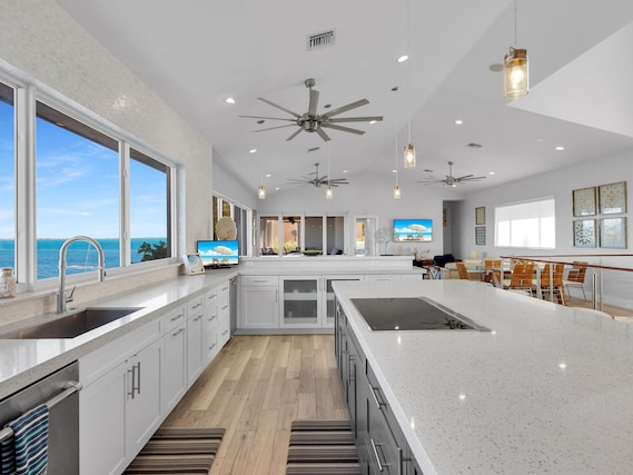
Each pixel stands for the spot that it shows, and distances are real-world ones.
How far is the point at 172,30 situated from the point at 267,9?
668mm

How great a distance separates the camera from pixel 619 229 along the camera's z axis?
6.18m

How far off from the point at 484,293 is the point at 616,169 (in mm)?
5973

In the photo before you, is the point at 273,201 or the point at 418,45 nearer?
the point at 418,45

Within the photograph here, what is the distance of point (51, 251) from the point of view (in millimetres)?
2094

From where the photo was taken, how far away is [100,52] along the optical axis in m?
2.32

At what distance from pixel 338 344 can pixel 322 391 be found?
41 centimetres

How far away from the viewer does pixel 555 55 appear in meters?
4.05

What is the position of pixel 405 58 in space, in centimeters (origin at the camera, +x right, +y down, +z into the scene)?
(98, -199, 378)

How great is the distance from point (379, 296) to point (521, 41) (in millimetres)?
3552

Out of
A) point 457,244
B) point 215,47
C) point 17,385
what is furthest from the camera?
point 457,244

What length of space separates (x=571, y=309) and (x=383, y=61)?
3.07m

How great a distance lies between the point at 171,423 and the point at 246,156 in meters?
4.69

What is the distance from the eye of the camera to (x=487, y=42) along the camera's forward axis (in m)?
3.83

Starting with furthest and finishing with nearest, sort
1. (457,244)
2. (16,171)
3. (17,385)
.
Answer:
1. (457,244)
2. (16,171)
3. (17,385)

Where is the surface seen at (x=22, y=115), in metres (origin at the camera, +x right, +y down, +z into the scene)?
(-1.63, -0.68, 1.85)

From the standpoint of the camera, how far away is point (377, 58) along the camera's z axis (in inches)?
143

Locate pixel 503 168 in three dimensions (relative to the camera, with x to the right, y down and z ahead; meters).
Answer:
(4.53, -1.67, 8.31)

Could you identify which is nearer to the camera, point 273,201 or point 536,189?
point 536,189

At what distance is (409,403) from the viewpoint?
2.70 feet

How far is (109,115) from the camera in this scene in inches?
96.1

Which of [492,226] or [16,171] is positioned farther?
[492,226]

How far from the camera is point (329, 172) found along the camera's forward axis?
33.5 feet
